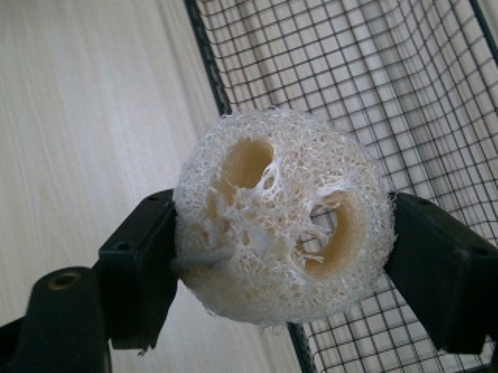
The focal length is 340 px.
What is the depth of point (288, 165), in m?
0.08
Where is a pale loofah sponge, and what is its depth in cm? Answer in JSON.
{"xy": [274, 167], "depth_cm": 8.4}
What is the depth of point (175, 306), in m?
0.26
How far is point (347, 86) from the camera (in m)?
0.26
